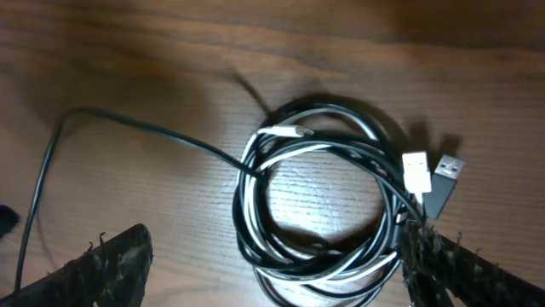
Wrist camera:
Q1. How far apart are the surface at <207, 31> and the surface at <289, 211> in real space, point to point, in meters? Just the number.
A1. 0.139

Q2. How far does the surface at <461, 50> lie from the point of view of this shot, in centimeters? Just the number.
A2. 15.4

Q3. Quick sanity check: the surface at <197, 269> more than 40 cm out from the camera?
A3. Nope

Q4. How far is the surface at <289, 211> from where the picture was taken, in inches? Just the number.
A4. 8.2

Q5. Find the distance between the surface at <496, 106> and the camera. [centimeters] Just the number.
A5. 15.8

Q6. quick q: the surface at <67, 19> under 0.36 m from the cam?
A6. Yep

